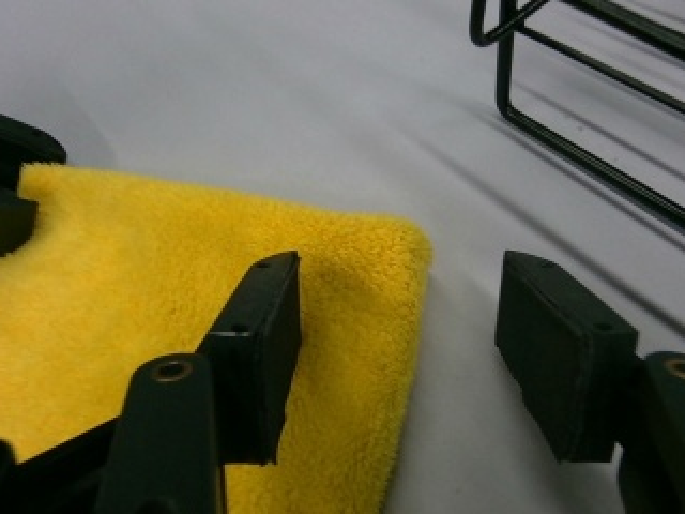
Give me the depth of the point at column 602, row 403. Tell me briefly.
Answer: It's about 6.7 centimetres away.
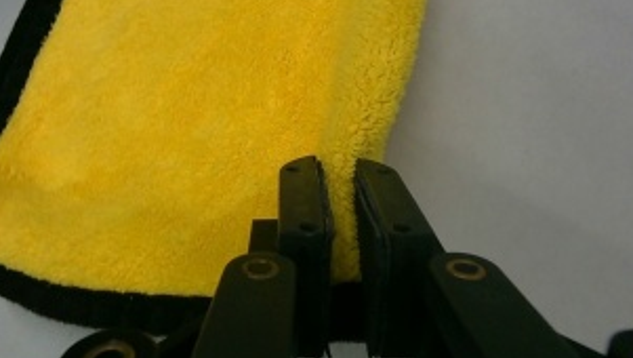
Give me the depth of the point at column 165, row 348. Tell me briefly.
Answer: It's about 6.1 centimetres away.
